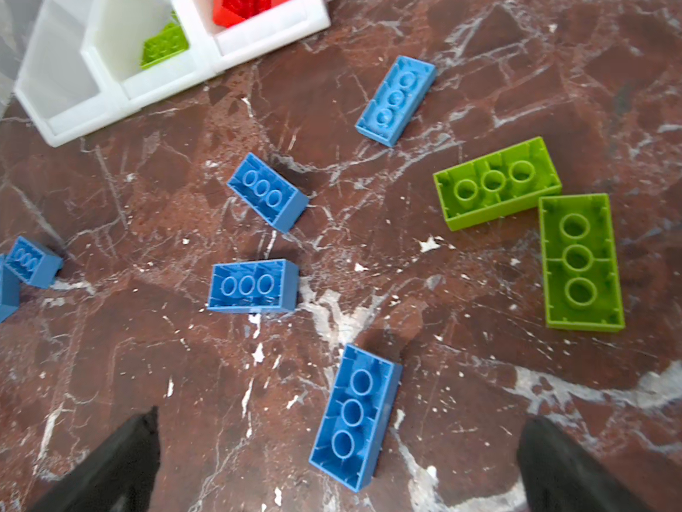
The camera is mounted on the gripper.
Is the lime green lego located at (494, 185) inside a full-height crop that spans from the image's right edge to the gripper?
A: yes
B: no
A
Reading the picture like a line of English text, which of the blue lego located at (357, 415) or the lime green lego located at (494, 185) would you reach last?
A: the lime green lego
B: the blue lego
A
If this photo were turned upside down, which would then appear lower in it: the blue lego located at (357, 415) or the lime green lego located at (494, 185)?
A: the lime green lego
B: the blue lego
A
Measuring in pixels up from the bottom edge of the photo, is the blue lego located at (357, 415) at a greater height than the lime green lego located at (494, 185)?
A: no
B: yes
A
